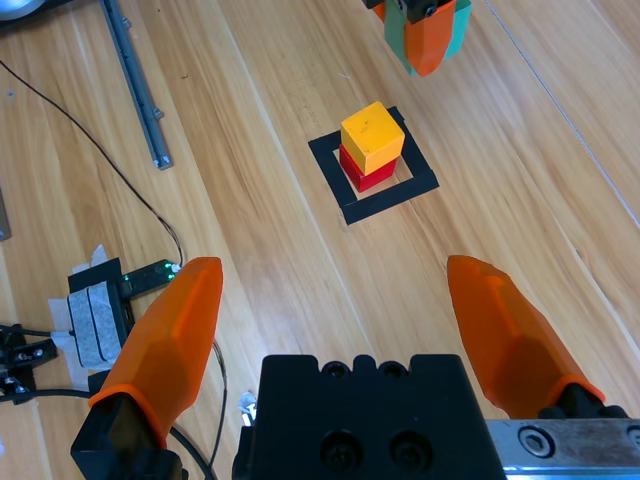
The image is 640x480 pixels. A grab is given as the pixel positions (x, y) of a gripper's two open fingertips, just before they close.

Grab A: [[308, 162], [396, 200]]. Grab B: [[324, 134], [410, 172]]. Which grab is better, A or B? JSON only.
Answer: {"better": "B", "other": "slips"}

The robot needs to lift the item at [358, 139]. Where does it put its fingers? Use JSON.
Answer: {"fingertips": [[330, 167], [405, 119]]}

